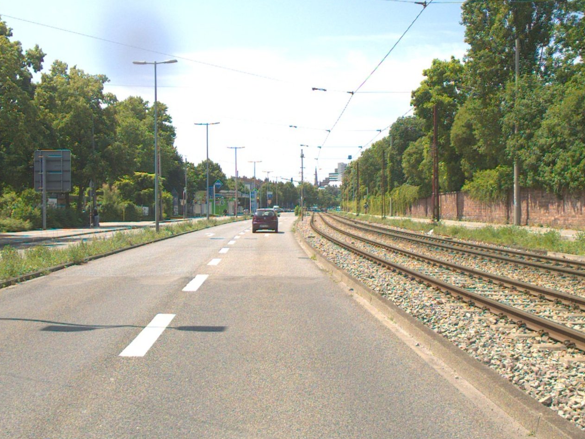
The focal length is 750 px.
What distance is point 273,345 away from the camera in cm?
852

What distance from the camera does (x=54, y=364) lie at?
7.45 metres

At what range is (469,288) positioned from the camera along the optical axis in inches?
533

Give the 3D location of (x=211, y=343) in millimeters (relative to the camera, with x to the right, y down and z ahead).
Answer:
(-944, 1373, 8664)

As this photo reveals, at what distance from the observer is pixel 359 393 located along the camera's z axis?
6.39 metres

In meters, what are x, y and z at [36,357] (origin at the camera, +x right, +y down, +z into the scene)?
(-2.71, 1.39, 7.88)

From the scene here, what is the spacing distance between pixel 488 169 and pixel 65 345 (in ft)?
168

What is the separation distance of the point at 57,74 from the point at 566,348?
73431mm

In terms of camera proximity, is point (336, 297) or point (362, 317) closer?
point (362, 317)

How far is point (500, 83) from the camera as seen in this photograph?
46.0 m

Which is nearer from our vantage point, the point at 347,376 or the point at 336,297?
the point at 347,376

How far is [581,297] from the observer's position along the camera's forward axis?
40.0ft

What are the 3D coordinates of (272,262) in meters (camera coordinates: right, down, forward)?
(-0.61, 1.22, 22.05)

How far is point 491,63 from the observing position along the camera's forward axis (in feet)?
148

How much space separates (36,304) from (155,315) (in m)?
2.66

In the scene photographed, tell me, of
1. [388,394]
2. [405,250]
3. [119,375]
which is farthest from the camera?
[405,250]

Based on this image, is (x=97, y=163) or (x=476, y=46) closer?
(x=476, y=46)

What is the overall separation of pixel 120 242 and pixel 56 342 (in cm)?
2091

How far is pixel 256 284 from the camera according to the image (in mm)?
15609

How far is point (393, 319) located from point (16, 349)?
492 centimetres

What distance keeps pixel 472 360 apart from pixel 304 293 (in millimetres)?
7309

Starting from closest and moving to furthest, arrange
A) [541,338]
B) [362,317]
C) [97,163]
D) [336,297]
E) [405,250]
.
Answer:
[541,338] → [362,317] → [336,297] → [405,250] → [97,163]

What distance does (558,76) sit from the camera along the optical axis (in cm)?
4120
